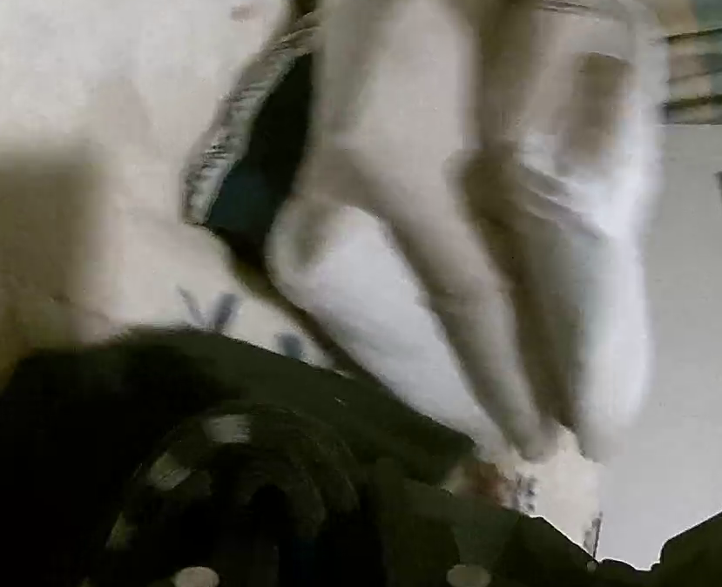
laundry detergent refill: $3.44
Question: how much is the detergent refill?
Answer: $3.44

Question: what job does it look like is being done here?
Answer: maybe handling laundry, too blurry to be sure

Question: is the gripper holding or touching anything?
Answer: can't tell, it's too blurry

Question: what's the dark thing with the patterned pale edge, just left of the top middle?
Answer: looks like a dark piece of fabric

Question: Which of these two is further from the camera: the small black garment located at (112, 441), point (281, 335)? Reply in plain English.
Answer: Point (281, 335) is deeper.

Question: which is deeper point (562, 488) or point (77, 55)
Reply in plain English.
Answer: Point (562, 488) is more distant.

